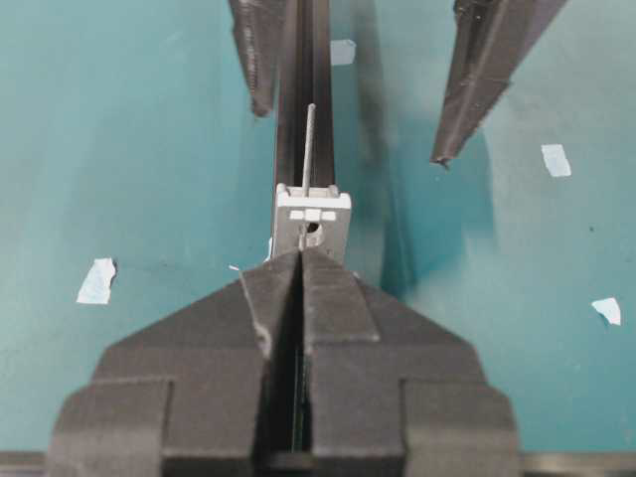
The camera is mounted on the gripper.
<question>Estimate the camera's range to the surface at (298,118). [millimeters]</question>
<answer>That's 222 millimeters.</answer>
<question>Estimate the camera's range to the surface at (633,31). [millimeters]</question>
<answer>That's 333 millimeters.</answer>
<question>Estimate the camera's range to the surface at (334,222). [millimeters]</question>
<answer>That's 170 millimeters.</answer>
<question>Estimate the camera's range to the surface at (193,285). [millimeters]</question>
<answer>That's 222 millimeters.</answer>
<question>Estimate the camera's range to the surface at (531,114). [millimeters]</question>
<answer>That's 288 millimeters.</answer>
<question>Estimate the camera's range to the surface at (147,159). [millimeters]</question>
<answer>That's 255 millimeters.</answer>
